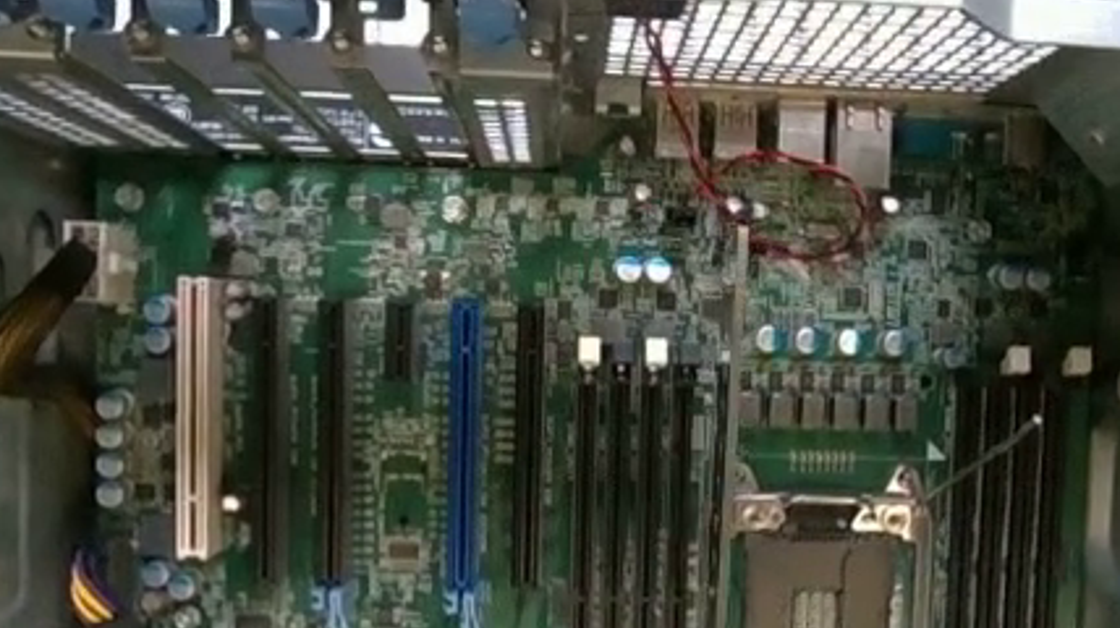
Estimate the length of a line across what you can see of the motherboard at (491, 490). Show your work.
True span ≈ 32.4 cm
Edges: (97, 509), (1082, 462)
Apparent span = √((1082 − 97)² + (509 − 462)²) = 986 px
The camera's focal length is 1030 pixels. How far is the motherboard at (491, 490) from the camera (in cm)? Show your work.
Depth = focal length × true span / apparent span = 1030 × 32.4 / 986 = 33.8 cm
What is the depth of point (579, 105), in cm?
31.7
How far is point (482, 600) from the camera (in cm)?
33.7
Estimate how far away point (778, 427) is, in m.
0.336
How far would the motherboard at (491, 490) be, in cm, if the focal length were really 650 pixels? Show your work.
Depth = focal length × true span / apparent span = 650 × 32.4 / 986 = 21.4 cm
